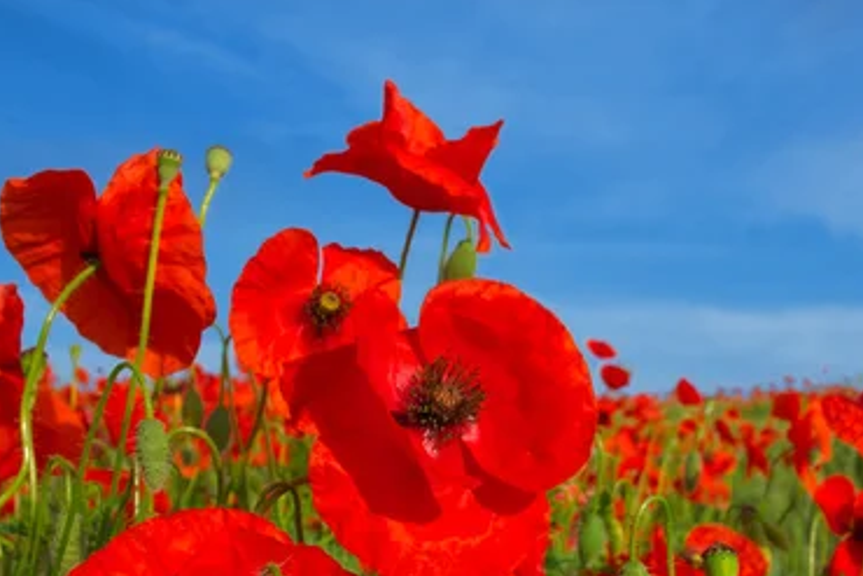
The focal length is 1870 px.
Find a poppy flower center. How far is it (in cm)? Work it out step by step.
Location: (441, 399)
Opposite edges: (409, 427), (474, 371)
Span in the image = √((474 − 409)² + (427 − 371)²) = 86 px
True span ≈ 1.9 cm
Depth = focal length × true span / span in the image = 1870 × 1.9 / 86 = 41.3 cm
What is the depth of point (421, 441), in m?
0.405
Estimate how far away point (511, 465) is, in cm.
40.6
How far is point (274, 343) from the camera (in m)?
0.447
